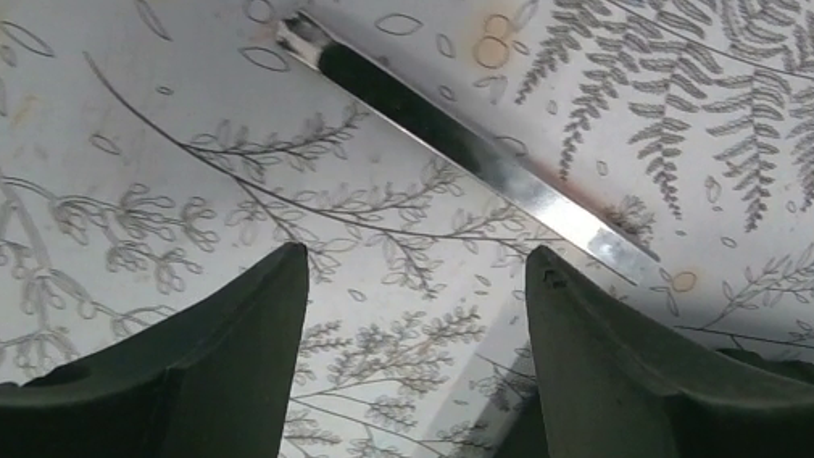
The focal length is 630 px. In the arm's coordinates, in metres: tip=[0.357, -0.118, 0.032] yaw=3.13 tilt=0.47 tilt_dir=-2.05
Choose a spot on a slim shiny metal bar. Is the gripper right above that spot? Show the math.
Slim shiny metal bar: at (302, 34)
Where the gripper would land: (397, 211)
Error right in the picture ~ -0.022 m
Error up in the picture ~ 0.050 m
Picture right, in the arm's axes = (cos(yaw), sin(yaw)) = (cos(3.13), sin(3.13)) = (-1.000, 0.012)
Picture up, in the arm's axes = (-sin(yaw), cos(yaw)) = (-0.012, -1.000)
Move = error right * picture right + error up * picture up = -0.022 * (-1.000, 0.012) + 0.050 * (-0.012, -1.000) = (0.021, -0.050) m
Target = tip + move = (0.357, -0.118) + (0.021, -0.050) = (0.378, -0.168) m
Distance to move = sqrt(0.021**2 + (-0.050)**2) = 0.054 m
Lined up (within 0.02 m)? 0.054 >= 0.02, so no
